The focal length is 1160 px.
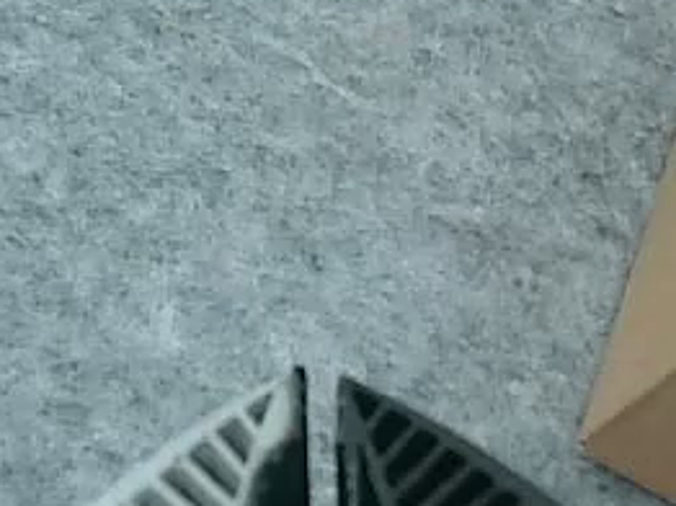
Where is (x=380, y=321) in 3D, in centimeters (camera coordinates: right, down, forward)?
(0.7, 1.2, 20.0)

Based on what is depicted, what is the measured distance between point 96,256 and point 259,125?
0.04 m

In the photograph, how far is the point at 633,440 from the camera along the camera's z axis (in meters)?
0.19

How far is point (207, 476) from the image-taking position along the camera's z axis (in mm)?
117

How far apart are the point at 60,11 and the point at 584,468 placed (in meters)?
0.12

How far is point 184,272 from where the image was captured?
0.20m

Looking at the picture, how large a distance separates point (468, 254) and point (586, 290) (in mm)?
23

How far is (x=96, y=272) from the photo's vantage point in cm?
19.3

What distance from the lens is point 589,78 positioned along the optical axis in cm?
23.6

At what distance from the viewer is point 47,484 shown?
0.18 metres

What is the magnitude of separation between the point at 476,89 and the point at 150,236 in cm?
7.2

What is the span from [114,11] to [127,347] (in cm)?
6.6

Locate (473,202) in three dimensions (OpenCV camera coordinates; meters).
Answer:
(0.025, -0.009, 0.215)

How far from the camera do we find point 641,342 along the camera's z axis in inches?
7.68

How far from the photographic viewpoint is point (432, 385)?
0.20 metres

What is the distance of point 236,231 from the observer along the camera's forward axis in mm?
202

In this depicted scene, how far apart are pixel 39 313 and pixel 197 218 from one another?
1.20 inches

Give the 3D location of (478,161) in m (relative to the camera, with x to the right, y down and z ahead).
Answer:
(0.027, -0.017, 0.220)
